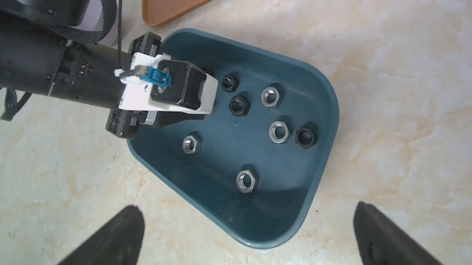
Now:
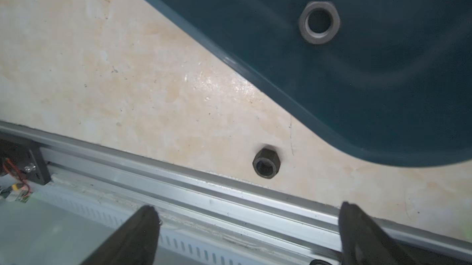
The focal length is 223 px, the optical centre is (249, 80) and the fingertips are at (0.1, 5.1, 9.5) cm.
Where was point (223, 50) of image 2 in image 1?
[200, 204]
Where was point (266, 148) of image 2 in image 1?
out of view
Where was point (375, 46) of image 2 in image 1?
[276, 191]
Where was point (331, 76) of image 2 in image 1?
[257, 212]
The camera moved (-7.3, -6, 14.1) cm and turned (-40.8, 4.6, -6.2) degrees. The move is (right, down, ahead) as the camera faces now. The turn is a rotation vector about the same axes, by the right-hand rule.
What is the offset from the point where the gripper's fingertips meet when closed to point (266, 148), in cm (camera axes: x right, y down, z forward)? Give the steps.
Match in image 1: out of view, so can't triangulate
Depth by eye ≈ 19.9 cm
Right of the camera ≈ 1.5 cm
Down from the camera ≈ 5.6 cm
From the fingertips = (right, down, depth) − fingertips = (1.5, 5.6, 19.9) − (0.1, 5.1, 9.5) = (1.4, 0.5, 10.4) cm
If I closed now, would that point be between the fingertips? no
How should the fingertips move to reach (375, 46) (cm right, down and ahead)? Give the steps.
Match in image 1: (276, 191)
Lens distortion: small
With the camera's turn undone = (276, 191) rotated by (40.8, -4.6, 6.2) degrees = (253, 24)
Parallax in x = 253 − 375 = -122 px
Pixels from centre = 253 − 249 = 4 px
Depth = (focal length × move right − pixels from centre × move ahead) / parallax = (223 × (-7.3) − 4 × 14.1) / (-122) = (-1627.9 − 56.4) / (-122) = -1684.3 / (-122) = 13.8 cm
Right of the camera = (x − centre x) × depth / focal length = (375 − 249) × 13.8 / 223 = 7.8 cm
Down from the camera = (y − centre y) × depth / focal length = (46 − 80) × 13.8 / 223 = -2.1 cm
From the fingertips = (right, down, depth) − fingertips = (7.8, -2.1, 13.8) − (0.1, 5.1, 9.5) = (7.7, -7.2, 4.3) cm
If I closed now, would that point be between the fingertips? no
